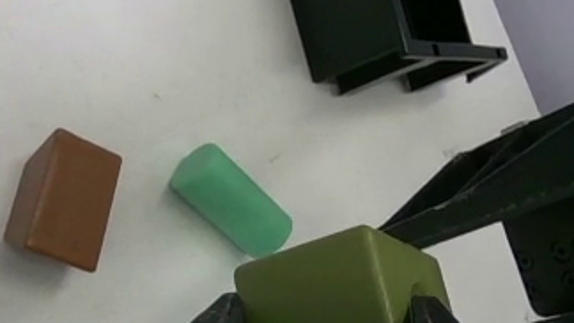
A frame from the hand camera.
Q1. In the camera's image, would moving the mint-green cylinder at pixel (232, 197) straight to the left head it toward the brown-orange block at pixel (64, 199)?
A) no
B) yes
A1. B) yes

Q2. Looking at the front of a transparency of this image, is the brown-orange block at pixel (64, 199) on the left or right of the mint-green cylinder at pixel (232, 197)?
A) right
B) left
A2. B) left

